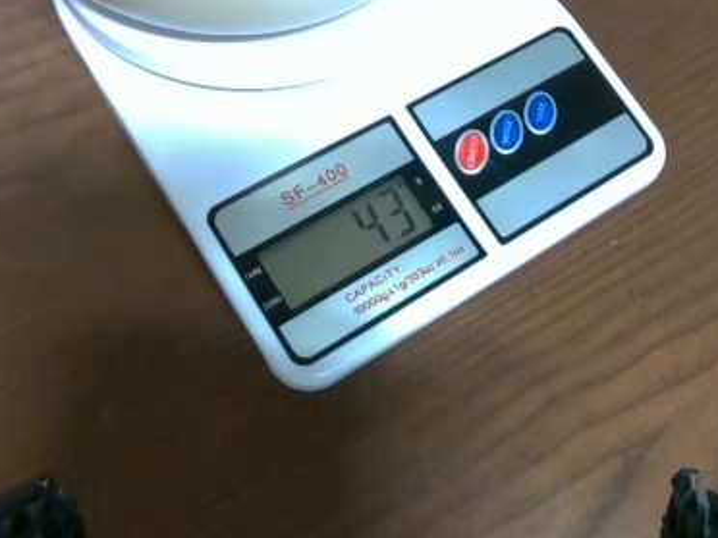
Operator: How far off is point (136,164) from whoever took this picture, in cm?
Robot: approximately 21.8 centimeters
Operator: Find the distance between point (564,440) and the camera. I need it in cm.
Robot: approximately 18.5 centimeters
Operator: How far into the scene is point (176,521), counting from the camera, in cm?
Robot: approximately 17.4 centimeters
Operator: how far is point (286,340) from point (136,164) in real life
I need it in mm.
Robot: approximately 88 millimeters
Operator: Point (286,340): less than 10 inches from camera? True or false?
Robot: true
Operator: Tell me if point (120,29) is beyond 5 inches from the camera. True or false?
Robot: true
